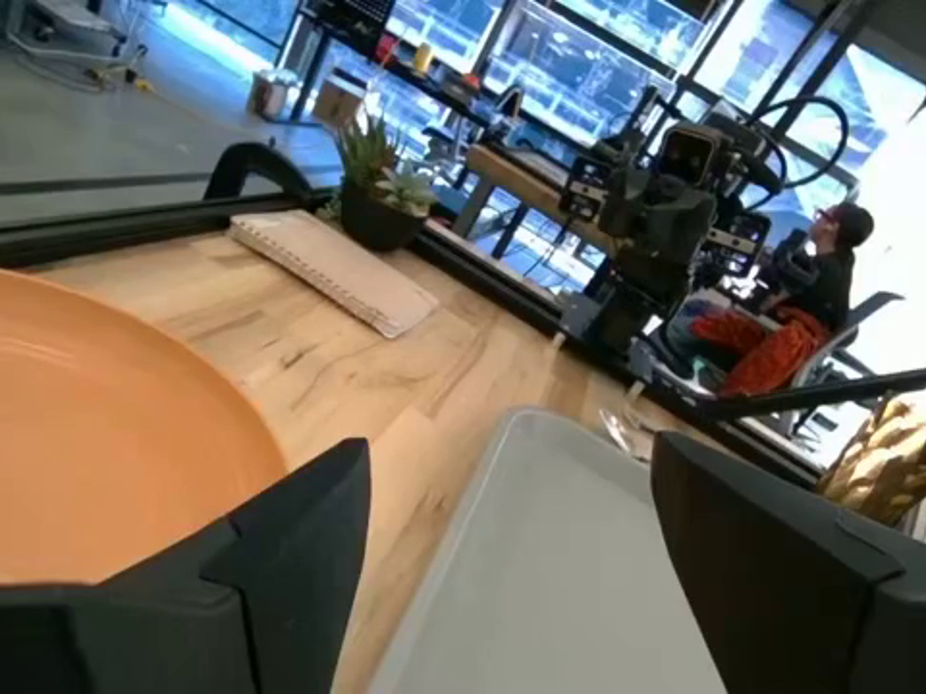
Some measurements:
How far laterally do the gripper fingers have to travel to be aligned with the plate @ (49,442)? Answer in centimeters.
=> 18.9 left
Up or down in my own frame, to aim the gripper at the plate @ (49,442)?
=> down
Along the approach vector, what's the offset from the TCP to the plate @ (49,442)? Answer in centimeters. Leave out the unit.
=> 14.7
